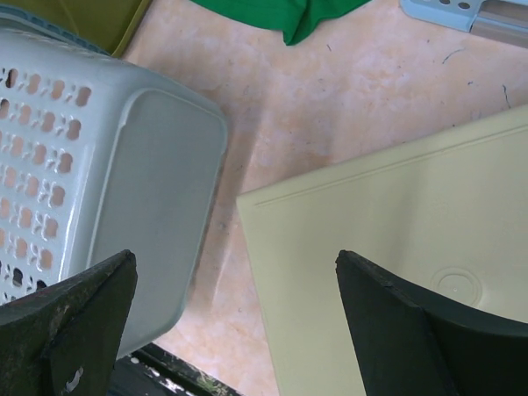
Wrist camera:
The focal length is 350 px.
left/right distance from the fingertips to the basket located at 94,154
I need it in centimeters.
Left: 8.7 cm

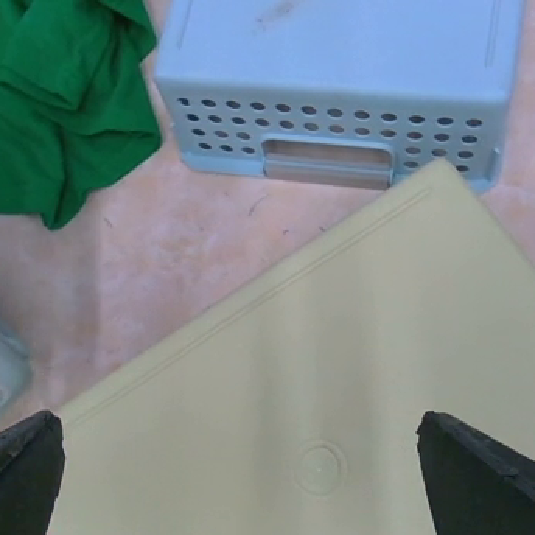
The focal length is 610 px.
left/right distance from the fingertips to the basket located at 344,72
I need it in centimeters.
Right: 4.8 cm

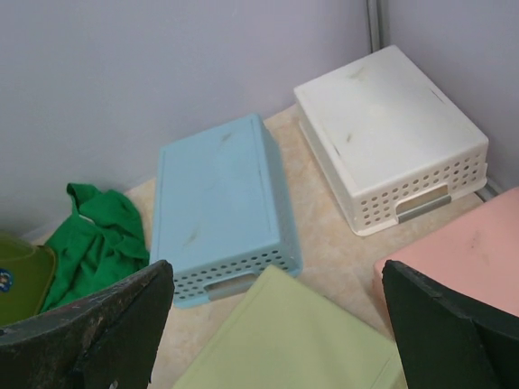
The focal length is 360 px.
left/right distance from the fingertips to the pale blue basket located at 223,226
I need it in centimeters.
Left: 8.5 cm

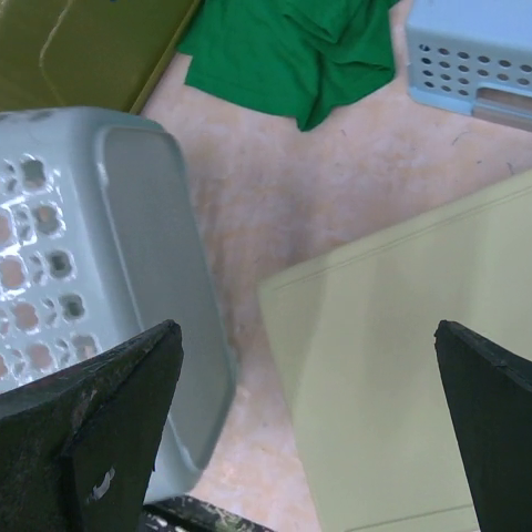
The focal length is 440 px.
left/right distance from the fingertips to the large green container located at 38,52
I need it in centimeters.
Left: 24.9 cm

